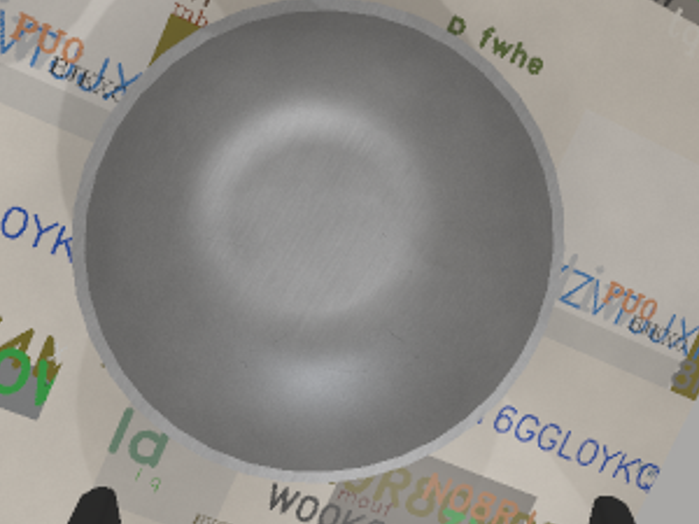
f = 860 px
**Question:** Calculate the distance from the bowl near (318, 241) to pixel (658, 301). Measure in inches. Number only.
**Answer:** 4.2

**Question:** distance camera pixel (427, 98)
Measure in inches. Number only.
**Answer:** 8.8

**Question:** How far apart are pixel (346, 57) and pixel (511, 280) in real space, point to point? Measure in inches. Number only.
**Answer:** 2.9

